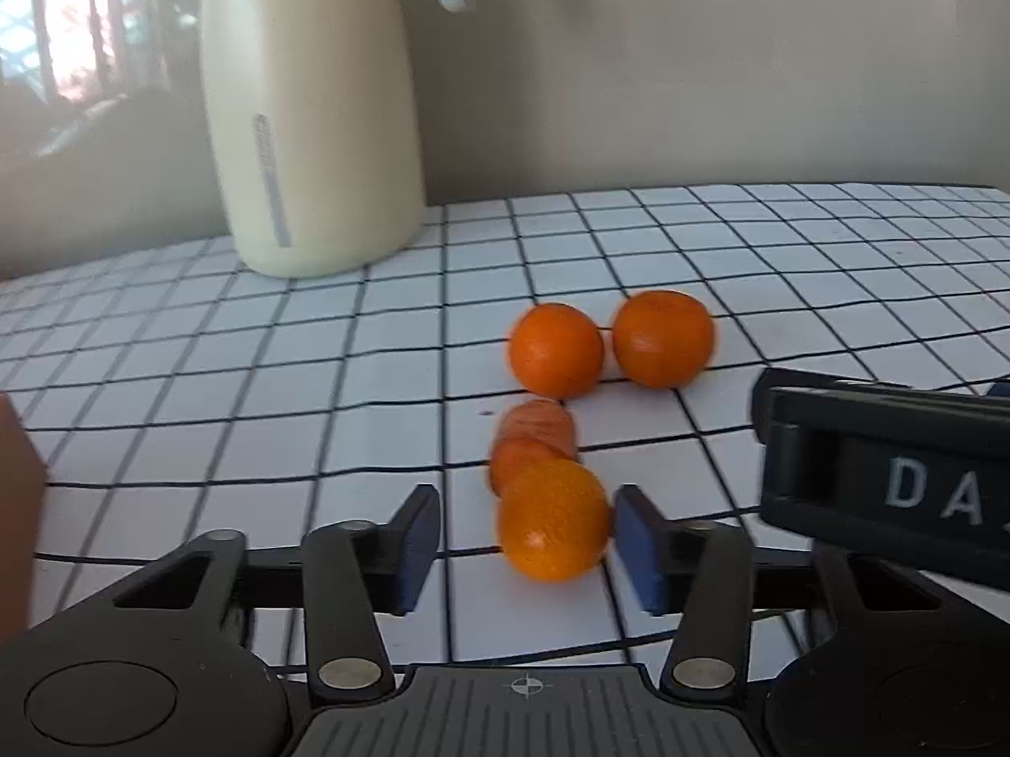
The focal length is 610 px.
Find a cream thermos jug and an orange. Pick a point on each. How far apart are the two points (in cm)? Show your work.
Cream thermos jug: pixel (306, 71), depth ≈ 29.1 cm
Orange: pixel (664, 333), depth ≈ 22.9 cm
Gap across the image ≈ 22.9 cm
Depth gap = 29.1 − 22.9 = 6.2 cm
Straight-line distance = √(gap across the image² + depth gap²) = √(22.9² + 6.2²) = 23.7 cm
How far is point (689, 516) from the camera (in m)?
0.189
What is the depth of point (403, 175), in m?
0.360
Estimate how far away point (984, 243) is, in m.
0.365
